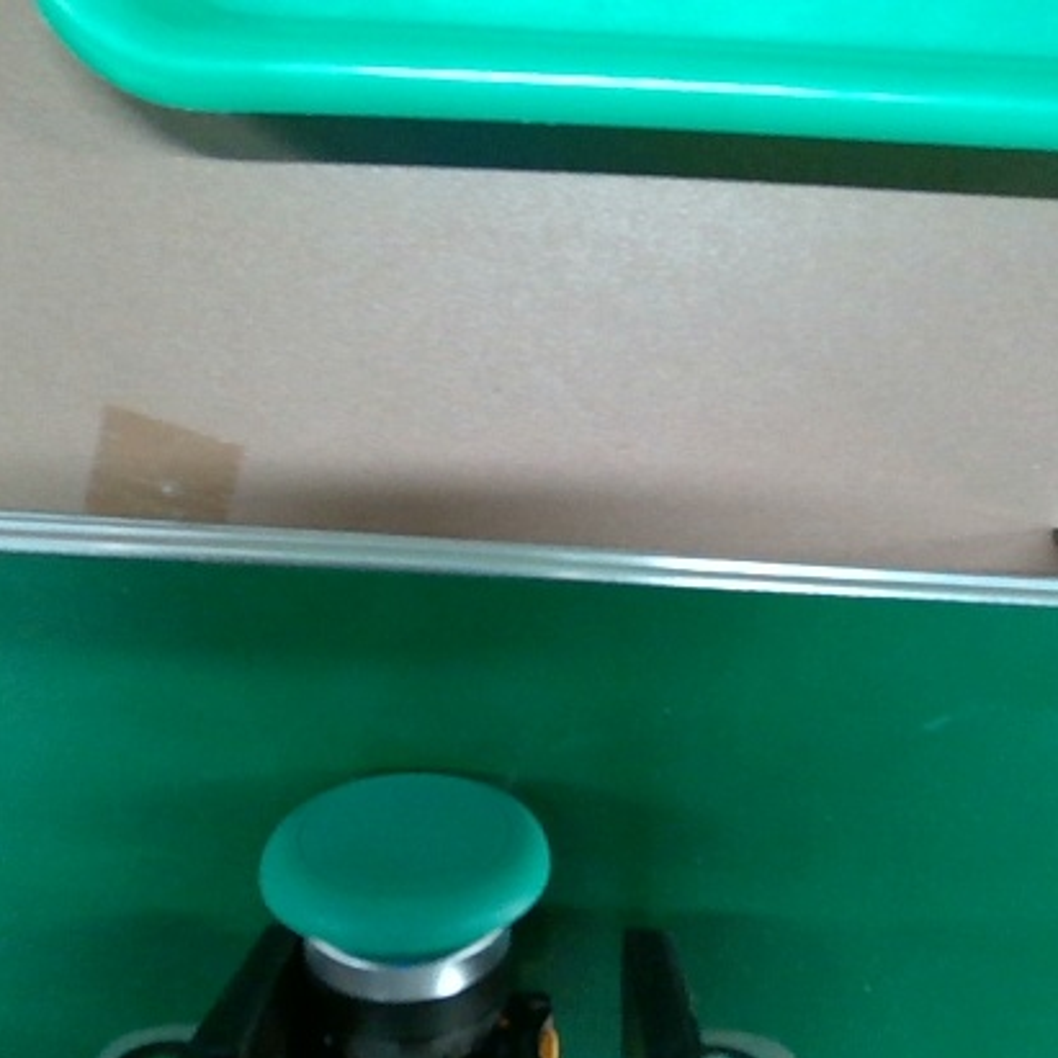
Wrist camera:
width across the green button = 4 cm
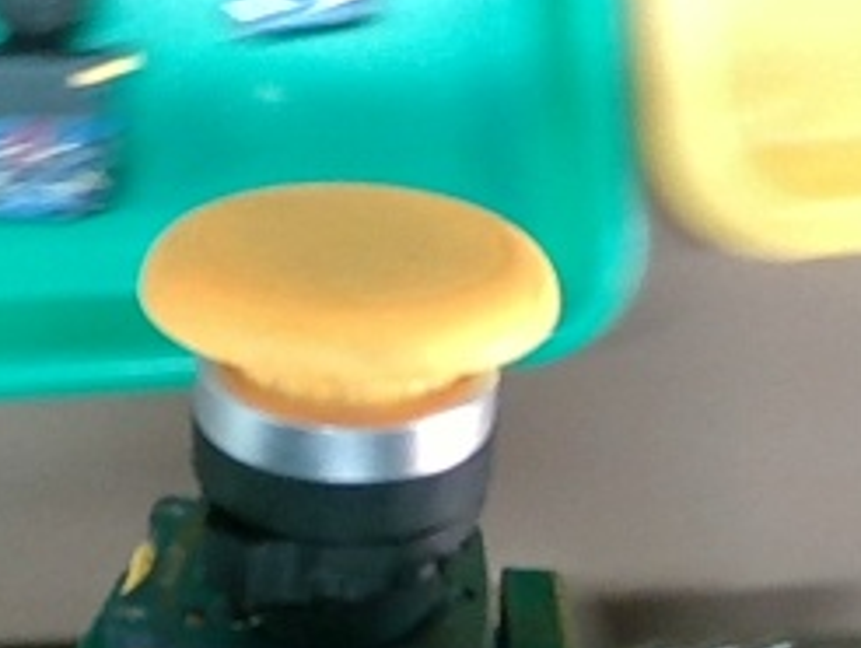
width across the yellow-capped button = 4 cm
